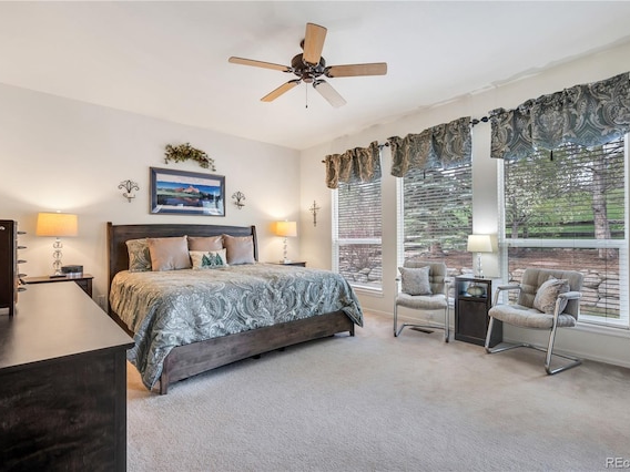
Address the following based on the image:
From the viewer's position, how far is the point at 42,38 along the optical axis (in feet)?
9.40

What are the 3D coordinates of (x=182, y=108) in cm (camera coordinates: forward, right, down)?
(436, -169, -163)

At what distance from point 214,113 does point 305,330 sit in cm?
307

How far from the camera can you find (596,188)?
311 cm

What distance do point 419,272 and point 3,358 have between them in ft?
12.2

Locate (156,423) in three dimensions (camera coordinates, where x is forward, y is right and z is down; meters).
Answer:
(2.14, -0.99, 1.17)

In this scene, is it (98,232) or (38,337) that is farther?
(98,232)

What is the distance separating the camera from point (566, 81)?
326cm

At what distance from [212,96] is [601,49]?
392 centimetres

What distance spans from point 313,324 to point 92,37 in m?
3.22

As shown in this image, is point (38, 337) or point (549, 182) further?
point (549, 182)

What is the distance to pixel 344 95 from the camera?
397cm

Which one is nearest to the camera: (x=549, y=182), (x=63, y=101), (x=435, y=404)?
(x=435, y=404)

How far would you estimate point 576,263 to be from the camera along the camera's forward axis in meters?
3.25

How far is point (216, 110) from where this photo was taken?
174 inches

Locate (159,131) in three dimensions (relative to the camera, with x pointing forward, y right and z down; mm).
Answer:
(4807, -2181, -1472)

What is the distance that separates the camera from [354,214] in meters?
5.47

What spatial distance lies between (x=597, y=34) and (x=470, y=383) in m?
3.06

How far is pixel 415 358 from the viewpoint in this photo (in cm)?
318

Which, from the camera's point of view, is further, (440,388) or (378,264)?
(378,264)

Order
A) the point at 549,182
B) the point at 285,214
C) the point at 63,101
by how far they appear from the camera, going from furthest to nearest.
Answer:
the point at 285,214
the point at 63,101
the point at 549,182

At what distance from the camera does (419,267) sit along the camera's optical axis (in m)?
4.19

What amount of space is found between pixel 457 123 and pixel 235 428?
3.82 m
